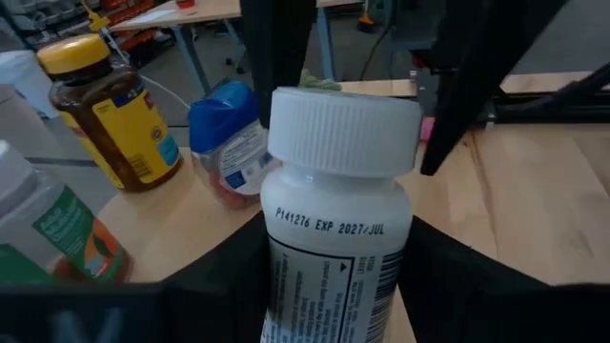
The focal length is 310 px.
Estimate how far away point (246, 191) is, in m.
0.25
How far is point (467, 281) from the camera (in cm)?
6.2
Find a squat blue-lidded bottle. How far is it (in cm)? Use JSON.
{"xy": [229, 143], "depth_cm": 21.9}
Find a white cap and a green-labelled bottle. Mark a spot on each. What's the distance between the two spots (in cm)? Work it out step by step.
White cap: at (345, 133), depth ~ 7.1 cm
Green-labelled bottle: at (48, 229), depth ~ 16.8 cm
Offset across the image ~ 15.6 cm
Depth offset = 16.8 - 7.1 = 9.7 cm
Distance = sqrt(offset across the image**2 + depth offset**2) = sqrt(15.6**2 + 9.7**2) = 18.4 cm
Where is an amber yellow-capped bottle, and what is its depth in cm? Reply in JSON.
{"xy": [105, 105], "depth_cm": 24.5}
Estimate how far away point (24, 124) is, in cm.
304.8
